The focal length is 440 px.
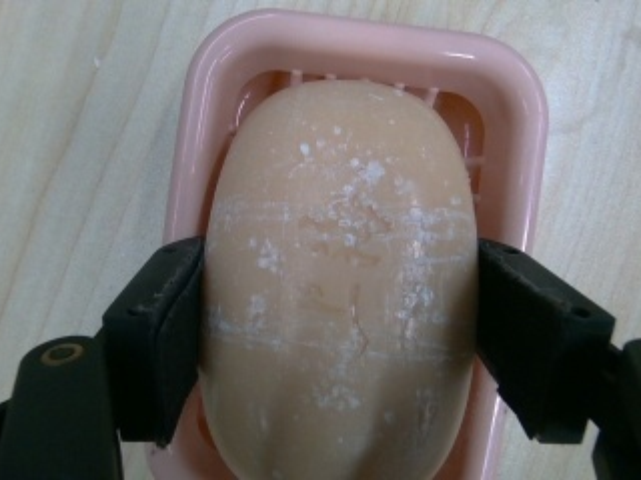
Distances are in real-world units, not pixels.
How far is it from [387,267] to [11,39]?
0.135 meters

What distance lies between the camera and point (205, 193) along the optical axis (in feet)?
0.344

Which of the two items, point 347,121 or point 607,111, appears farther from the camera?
point 607,111

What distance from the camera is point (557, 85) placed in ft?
0.440

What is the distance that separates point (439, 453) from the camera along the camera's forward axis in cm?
8.1

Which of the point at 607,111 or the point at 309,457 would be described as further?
the point at 607,111

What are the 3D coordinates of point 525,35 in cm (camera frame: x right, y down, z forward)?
(6.1, -6.2, 13.3)

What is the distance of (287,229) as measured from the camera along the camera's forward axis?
2.97 inches

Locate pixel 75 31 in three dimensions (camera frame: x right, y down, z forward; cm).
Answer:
(-7.5, -6.4, 12.7)

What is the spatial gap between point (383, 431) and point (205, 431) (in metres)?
0.043

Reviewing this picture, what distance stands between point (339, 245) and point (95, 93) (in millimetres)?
101

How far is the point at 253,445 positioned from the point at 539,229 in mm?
106

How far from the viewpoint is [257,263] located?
0.075 metres

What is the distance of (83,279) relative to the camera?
0.130 m

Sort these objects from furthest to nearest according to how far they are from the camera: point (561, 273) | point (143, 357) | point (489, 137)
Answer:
point (561, 273) > point (489, 137) > point (143, 357)

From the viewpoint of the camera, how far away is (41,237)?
12.9cm

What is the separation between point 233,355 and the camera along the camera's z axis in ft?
0.247
